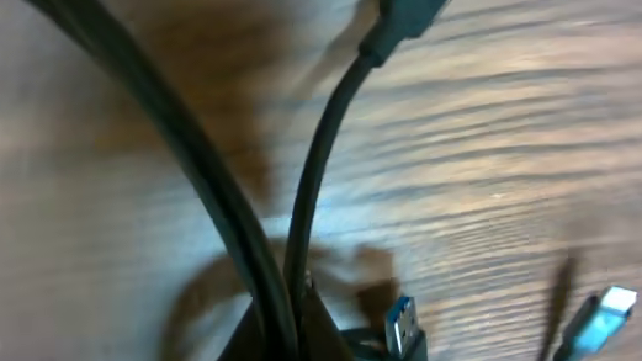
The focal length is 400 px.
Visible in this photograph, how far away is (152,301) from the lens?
4.67 inches

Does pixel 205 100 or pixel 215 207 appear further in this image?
pixel 205 100

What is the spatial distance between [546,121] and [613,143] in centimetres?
2.5

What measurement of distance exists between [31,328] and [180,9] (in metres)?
0.104

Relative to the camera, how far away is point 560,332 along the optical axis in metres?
0.158

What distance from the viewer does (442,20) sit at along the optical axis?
0.327ft

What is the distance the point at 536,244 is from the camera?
0.137m

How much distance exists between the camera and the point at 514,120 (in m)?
0.116

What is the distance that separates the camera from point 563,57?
0.361ft

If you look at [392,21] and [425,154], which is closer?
[392,21]

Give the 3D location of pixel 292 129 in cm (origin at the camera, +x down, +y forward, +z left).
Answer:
(-1.3, 10.4, 0.8)

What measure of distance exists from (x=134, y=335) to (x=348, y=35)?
0.109 meters

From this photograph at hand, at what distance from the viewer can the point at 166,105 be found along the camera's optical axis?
0.066m

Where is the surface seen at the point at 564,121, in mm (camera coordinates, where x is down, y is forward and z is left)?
(-17, 119, -70)

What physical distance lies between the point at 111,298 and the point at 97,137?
51 millimetres

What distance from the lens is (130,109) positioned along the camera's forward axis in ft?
0.309

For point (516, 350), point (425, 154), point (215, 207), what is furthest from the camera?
point (516, 350)

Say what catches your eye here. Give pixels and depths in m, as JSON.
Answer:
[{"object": "blue-tongued plug", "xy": [402, 324], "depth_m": 0.122}]
